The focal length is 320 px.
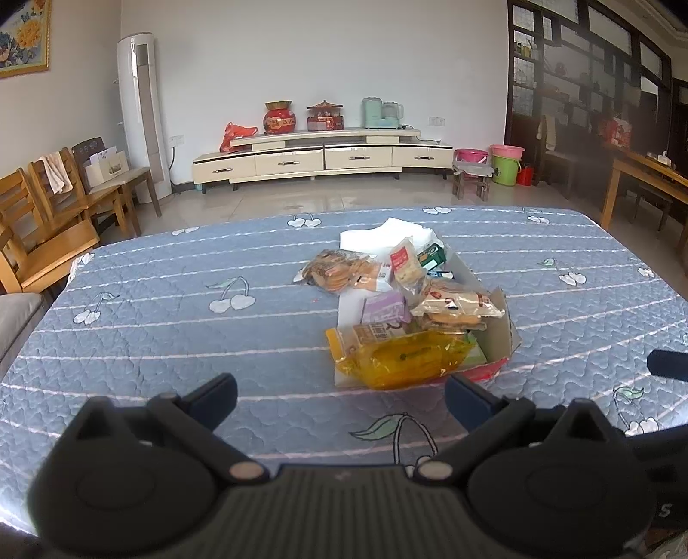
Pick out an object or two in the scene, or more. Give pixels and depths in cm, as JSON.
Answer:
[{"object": "cream cabinet", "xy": [323, 157], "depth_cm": 240.3}, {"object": "snacks", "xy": [413, 310], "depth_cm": 28.9}]

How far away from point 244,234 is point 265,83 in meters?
2.345

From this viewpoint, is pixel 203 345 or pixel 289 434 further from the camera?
pixel 203 345

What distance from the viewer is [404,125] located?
2.465 metres

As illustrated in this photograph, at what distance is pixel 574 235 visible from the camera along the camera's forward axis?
59.6 centimetres

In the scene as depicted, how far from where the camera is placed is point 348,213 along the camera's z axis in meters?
0.663

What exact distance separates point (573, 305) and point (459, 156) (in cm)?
257.1

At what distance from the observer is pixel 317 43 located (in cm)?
199.8

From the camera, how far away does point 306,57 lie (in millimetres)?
2069

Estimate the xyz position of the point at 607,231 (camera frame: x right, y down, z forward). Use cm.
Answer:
(206.5, -54.8, 183.7)

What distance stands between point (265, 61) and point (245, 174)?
3.327 ft

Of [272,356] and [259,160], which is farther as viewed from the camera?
[259,160]

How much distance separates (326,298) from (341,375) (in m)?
0.134

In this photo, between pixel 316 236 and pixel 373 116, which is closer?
pixel 316 236

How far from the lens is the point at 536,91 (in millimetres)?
2318

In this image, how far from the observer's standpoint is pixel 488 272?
470mm

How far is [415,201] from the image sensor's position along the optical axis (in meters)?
2.147

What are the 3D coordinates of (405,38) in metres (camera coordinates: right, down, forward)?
(0.532, -2.206, 1.999)
